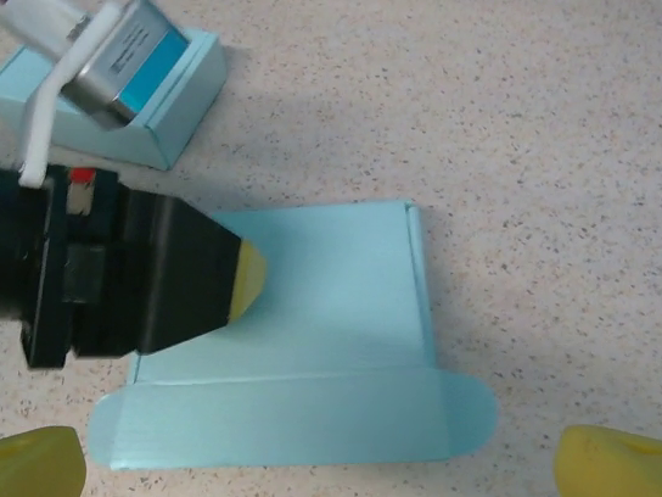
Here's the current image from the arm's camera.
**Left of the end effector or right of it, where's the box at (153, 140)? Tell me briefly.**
The box at (153, 140) lies to the gripper's left.

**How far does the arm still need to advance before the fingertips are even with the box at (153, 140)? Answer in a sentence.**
Depth-wise, along the approach, the box at (153, 140) lies in front of the fingers by 263 mm.

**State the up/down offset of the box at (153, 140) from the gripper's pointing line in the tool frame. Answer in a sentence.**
To line the gripper up with the box at (153, 140) in its own frame, it must move 9 mm up.

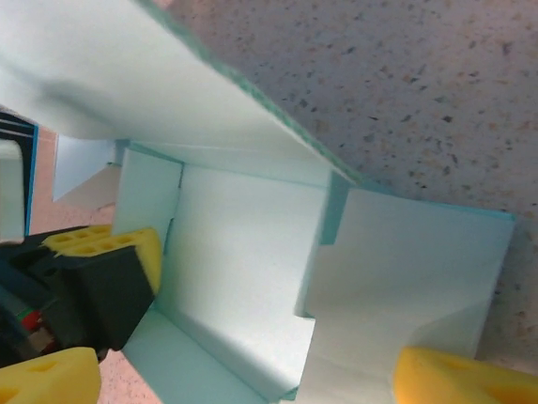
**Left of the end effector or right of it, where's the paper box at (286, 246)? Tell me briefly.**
The paper box at (286, 246) lies to the gripper's right.

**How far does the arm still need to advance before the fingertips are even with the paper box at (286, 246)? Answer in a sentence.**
Depth-wise, along the approach, the paper box at (286, 246) lies in front of the fingers by 73 mm.

